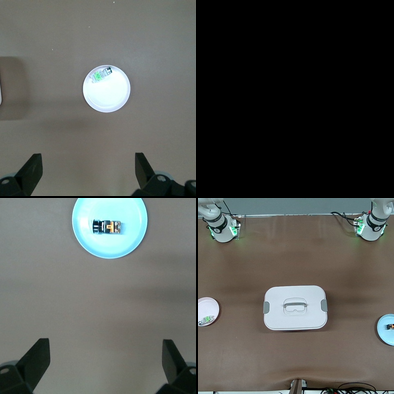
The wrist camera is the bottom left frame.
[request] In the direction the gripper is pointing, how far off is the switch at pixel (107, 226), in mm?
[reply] Roughly 305 mm ahead of the tips.
